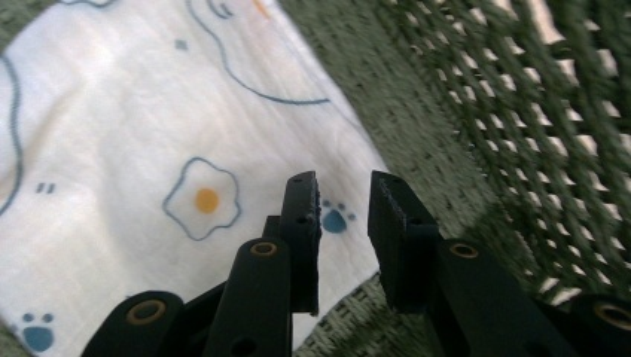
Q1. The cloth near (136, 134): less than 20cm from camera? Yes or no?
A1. yes

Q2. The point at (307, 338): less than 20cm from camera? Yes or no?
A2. yes

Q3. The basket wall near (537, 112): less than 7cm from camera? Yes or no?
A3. no

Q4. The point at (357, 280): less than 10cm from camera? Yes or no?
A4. no

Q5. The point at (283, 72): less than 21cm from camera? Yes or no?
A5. yes

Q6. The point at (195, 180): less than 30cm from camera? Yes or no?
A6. yes

